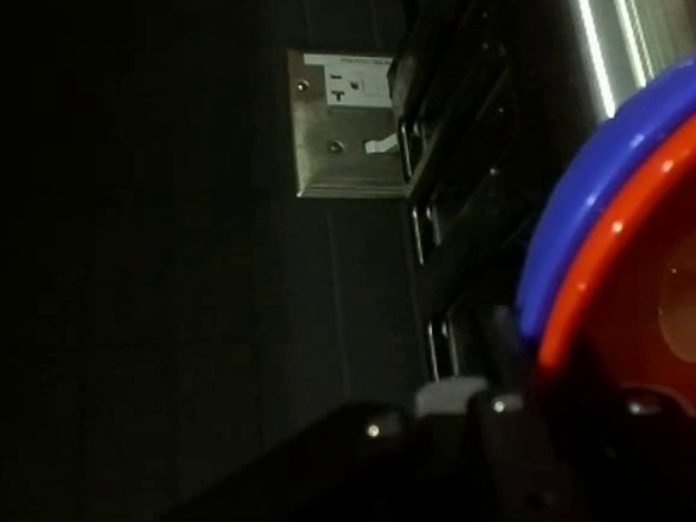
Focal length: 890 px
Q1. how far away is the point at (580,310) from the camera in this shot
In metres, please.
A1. Approximately 0.138 meters

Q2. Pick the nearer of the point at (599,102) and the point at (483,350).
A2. The point at (483,350)

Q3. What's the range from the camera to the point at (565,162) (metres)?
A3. Approximately 0.317 meters

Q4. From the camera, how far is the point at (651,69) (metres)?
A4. Approximately 0.304 meters

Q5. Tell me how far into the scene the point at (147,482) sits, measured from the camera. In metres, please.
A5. Approximately 0.448 meters

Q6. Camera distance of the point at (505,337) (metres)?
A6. Approximately 0.151 meters

